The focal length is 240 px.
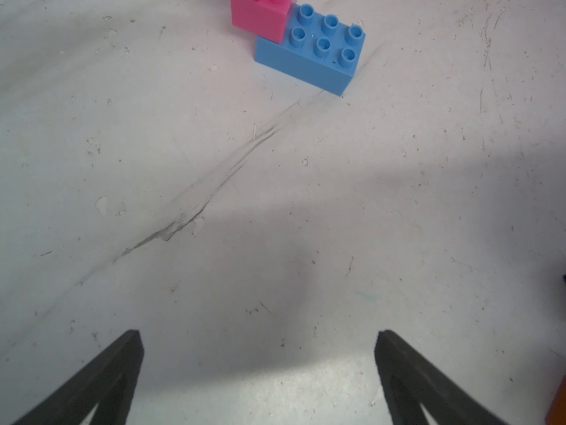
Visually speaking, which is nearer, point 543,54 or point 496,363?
point 496,363

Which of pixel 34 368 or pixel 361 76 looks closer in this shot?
pixel 34 368

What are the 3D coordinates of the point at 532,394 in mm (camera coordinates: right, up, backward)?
(150, -103, -160)

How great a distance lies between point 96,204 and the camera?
0.127m

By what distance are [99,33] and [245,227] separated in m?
0.150

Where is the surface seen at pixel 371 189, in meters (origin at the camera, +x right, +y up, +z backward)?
(0.056, 0.014, -0.161)

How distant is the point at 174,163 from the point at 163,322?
85 mm

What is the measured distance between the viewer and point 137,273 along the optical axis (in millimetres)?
127

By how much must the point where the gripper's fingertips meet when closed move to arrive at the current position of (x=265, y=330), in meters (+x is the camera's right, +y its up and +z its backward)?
(-0.002, -0.013, -0.040)

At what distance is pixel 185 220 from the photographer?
0.445 feet

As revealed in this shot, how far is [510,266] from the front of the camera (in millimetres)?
171

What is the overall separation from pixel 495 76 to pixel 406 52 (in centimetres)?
7.2

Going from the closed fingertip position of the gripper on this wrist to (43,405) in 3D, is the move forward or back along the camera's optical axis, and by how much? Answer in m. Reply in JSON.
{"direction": "back", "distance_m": 0.040}

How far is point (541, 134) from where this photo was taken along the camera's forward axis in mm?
193

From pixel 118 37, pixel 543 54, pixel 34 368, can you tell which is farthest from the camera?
pixel 543 54

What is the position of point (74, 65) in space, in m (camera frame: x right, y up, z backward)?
(-0.130, 0.086, -0.136)

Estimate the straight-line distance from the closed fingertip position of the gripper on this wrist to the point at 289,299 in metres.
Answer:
0.047

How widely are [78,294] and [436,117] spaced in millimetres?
249

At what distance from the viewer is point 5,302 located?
0.112 meters

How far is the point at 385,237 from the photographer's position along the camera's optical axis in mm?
158

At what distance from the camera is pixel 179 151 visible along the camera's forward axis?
0.141 metres

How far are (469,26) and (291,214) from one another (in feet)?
0.661

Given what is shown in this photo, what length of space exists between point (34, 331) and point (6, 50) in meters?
0.157

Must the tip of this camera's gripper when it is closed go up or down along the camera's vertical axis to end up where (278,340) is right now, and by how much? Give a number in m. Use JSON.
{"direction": "down", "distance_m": 0.018}

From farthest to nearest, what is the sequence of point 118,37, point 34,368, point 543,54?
point 543,54
point 118,37
point 34,368

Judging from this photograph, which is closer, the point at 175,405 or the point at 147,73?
the point at 175,405

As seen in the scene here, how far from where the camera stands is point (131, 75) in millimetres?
142
